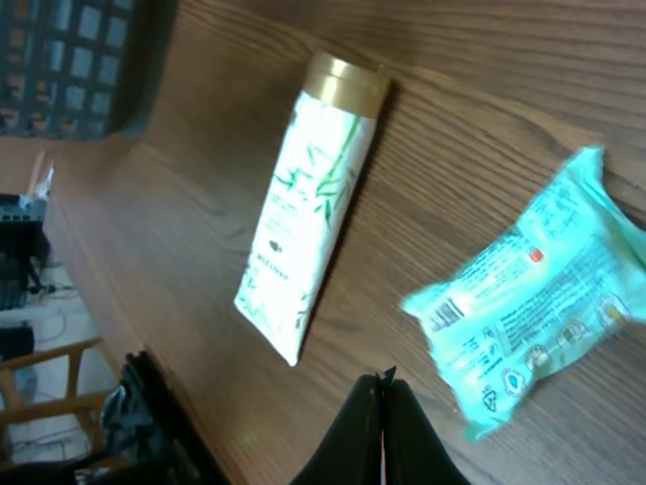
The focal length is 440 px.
### Question for the scene: gripper goes 100 millimetres ahead in its facing direction — is the gold cap still beyond it? (Y/N)
Y

### Question for the scene: gripper goes 100 millimetres ahead in its facing direction — is the tube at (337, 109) still beyond it? (Y/N)
Y

### Is the gripper's aim off the tube by no more than 30 millimetres? (Y/N)
N

### Based on this wrist cam shot, is the gold cap left of where the TCP is now? (Y/N)
Y

### What is the up/down distance the TCP must travel in the tool frame to align with the gold cap? A rough figure will do. Reply in plain English.
48 millimetres up in the wrist view.

